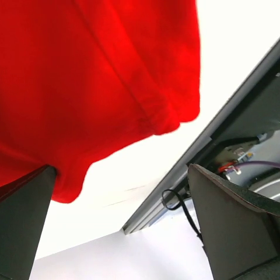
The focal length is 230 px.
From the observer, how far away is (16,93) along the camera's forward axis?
0.100 m

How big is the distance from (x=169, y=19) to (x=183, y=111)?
78mm

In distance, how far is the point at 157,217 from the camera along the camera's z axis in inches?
21.20

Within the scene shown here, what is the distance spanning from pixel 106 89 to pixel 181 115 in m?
0.076

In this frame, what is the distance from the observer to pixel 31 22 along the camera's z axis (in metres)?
0.081

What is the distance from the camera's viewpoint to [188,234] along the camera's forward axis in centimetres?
64.6

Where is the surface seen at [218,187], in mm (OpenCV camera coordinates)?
(35, 21, 105)

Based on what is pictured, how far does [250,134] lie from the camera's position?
297 millimetres

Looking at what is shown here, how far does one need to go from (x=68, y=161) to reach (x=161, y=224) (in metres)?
0.545

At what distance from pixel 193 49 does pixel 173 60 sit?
0.039ft

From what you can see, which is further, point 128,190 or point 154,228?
point 154,228

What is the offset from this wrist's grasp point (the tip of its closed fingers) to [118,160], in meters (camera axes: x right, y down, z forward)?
(-0.008, -0.001, 0.061)

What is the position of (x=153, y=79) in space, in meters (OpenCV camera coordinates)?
(0.007, -0.035, 0.133)

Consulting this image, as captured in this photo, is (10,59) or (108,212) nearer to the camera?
(10,59)

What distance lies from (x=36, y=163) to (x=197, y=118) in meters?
0.139

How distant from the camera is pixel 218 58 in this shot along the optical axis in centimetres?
15.0

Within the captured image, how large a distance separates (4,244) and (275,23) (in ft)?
0.611

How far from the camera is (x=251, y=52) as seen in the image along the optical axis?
0.160 meters

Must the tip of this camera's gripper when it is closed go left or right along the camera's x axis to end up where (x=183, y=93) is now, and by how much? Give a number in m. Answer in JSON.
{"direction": "right", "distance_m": 0.042}

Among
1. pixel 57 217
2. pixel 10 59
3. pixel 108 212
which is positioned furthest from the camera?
pixel 108 212

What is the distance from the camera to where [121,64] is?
4.51 inches

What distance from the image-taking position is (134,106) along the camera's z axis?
0.142 m

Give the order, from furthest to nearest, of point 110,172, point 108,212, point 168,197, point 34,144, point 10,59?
point 168,197
point 108,212
point 110,172
point 34,144
point 10,59

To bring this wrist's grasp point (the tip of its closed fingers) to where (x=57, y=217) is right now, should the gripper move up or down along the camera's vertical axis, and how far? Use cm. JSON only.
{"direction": "down", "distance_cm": 7.7}

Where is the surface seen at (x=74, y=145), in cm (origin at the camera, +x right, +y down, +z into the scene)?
(-4.2, 0.4, 14.2)

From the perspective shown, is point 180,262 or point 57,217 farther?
point 180,262

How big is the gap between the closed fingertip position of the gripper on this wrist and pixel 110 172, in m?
0.080
